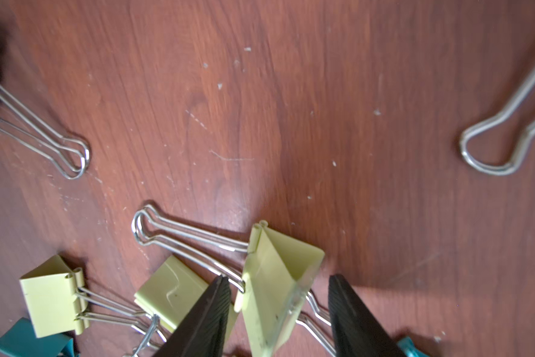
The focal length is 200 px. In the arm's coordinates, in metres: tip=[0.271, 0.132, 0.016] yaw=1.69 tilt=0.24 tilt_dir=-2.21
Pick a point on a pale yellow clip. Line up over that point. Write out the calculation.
Pale yellow clip: pixel (281, 258)
Going straight down, the gripper lands at: (282, 288)
Offset right in the picture: about 0.001 m
Offset up in the picture: about 0.024 m
Picture right, in the arm's axes = (cos(yaw), sin(yaw)) = (cos(1.69), sin(1.69)) = (-0.119, 0.993)
Picture up, in the arm's axes = (-sin(yaw), cos(yaw)) = (-0.993, -0.119)
Move = offset right * picture right + offset up * picture up = 0.001 * (-0.119, 0.993) + 0.024 * (-0.993, -0.119) = (-0.024, -0.002) m
Target = tip + move = (0.271, 0.132) + (-0.024, -0.002) = (0.247, 0.130) m
Distance to move = sqrt((-0.024)^2 + (-0.002)^2) = 0.024 m
Lined up before moving (within 0.02 m)? 0.024 >= 0.02, so no
